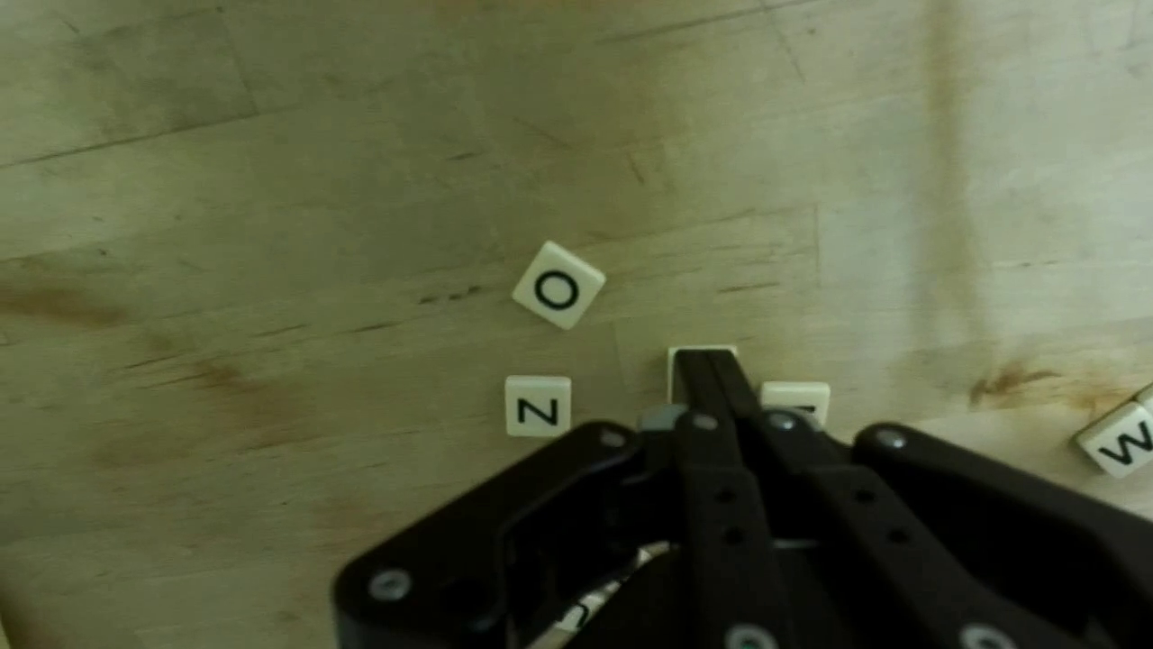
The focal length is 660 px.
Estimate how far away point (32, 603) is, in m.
0.241
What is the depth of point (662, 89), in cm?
15.4
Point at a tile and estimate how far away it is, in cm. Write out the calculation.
Location: (562, 282)
Endpoints: (529, 267), (589, 307)
Apparent size = √((589 − 529)² + (307 − 267)²) = 72 px
Actual size ≈ 1.9 cm
Distance from the camera = focal length × actual size / apparent size = 660 × 1.9 / 72 = 17.4 cm
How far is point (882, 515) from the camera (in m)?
0.093
